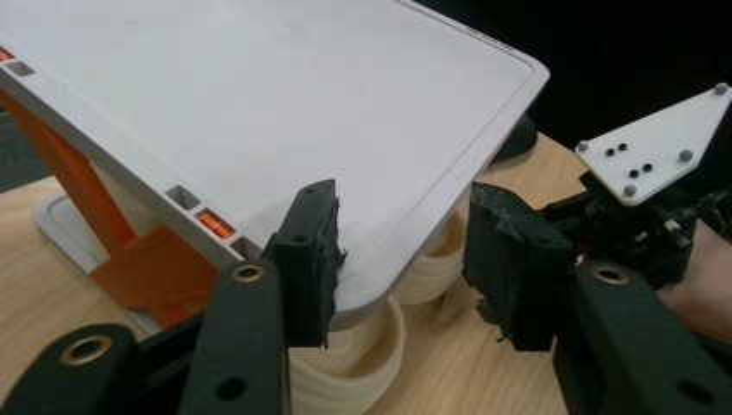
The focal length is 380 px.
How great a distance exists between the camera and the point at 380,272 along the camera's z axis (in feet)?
0.347

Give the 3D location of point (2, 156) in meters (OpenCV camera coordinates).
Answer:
(-1.049, -0.148, 1.074)

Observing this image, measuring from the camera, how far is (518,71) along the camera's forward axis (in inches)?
9.02

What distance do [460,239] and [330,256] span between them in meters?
0.203

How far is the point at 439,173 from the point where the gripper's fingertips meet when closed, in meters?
0.039

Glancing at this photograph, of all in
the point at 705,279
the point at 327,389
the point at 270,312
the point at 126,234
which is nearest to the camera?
the point at 270,312

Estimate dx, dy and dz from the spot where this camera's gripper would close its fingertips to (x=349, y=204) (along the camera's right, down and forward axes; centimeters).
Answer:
(-1.5, -0.3, 1.1)

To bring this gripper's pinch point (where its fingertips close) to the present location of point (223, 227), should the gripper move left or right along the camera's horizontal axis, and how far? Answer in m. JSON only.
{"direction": "left", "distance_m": 0.050}

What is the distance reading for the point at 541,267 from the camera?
2.70 inches

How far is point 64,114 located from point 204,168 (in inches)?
1.86

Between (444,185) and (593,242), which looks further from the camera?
(593,242)

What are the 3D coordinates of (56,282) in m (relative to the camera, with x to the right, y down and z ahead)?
(-0.209, 0.050, 0.250)

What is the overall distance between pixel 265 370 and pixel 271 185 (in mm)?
79

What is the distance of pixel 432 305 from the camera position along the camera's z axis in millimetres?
306

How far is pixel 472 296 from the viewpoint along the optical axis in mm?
321

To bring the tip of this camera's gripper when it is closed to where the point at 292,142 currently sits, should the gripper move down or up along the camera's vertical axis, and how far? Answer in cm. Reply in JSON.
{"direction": "up", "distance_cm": 2.6}

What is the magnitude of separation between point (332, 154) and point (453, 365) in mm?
208

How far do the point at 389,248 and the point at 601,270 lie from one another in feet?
0.191

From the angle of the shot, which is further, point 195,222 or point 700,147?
point 700,147

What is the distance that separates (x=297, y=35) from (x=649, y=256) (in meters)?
0.236

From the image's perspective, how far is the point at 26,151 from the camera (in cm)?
110.7

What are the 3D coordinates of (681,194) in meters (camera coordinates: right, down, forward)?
(0.173, -0.007, 0.204)

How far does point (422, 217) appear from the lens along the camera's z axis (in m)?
0.124

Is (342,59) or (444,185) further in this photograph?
(342,59)

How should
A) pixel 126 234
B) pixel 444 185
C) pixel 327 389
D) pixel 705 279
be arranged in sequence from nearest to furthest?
pixel 444 185
pixel 126 234
pixel 327 389
pixel 705 279

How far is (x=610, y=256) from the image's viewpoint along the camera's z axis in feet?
0.773

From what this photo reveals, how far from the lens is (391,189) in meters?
0.132
